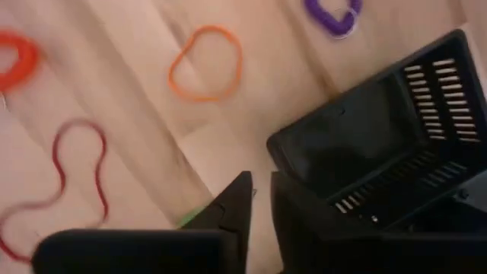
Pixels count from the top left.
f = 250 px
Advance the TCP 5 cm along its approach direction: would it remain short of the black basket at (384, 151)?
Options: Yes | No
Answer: Yes
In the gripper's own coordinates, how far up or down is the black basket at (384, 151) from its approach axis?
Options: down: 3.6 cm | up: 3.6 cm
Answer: down: 3.6 cm
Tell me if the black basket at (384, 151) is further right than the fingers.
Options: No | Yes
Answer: Yes
